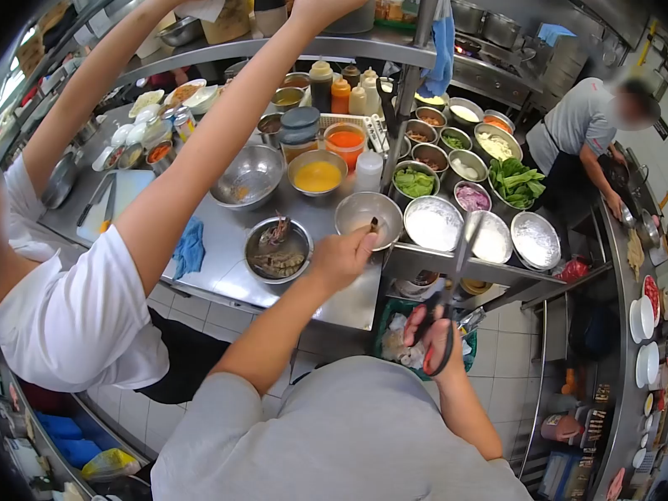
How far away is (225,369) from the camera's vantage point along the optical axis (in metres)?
0.330

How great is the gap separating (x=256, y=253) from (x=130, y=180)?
0.900m

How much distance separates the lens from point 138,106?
1.034 metres

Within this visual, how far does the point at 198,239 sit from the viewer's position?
68.8 cm

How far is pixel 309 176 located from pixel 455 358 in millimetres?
649

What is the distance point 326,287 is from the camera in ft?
1.297

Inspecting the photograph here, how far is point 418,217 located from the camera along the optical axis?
25.85 inches

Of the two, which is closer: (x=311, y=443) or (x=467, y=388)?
(x=311, y=443)

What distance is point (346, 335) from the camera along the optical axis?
1.342 meters

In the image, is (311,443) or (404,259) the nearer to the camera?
(311,443)

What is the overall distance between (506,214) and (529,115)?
2.395m

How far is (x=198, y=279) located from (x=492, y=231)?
83.6cm

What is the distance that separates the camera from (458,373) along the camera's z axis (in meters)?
0.305

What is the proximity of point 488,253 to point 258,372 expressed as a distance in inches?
23.56

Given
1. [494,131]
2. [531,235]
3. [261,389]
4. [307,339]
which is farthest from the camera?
[307,339]

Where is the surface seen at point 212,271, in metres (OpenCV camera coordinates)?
(-0.336, 0.056, 0.655)

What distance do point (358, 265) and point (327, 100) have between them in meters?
0.676

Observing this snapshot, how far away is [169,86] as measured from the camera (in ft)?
4.871

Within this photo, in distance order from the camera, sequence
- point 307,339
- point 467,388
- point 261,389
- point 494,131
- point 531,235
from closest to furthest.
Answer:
point 467,388 < point 261,389 < point 531,235 < point 494,131 < point 307,339

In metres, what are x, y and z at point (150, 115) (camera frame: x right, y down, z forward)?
(-0.964, -0.701, 0.944)

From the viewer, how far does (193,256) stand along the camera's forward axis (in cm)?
66.7

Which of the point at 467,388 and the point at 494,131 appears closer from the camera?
the point at 467,388

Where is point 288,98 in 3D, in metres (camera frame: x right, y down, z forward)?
(-0.191, -0.628, 0.918)
